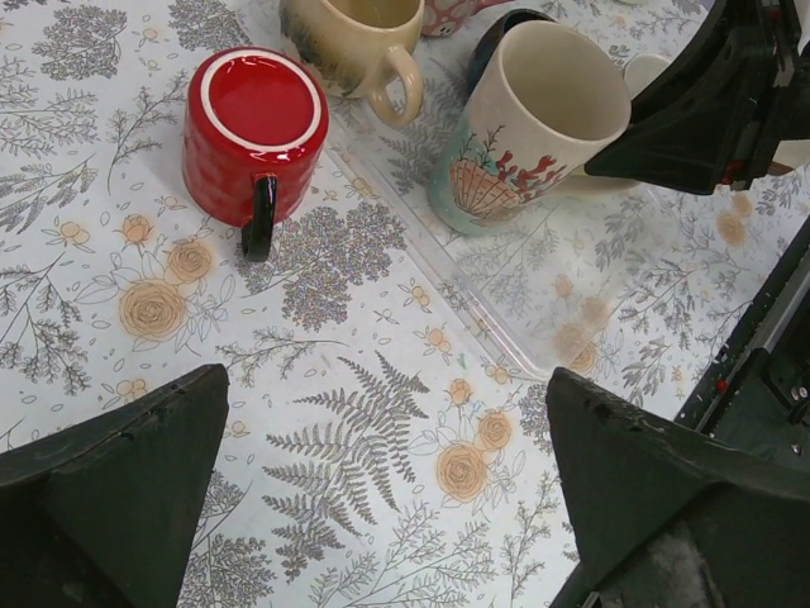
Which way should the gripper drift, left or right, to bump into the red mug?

left

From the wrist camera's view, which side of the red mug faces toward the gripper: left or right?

right

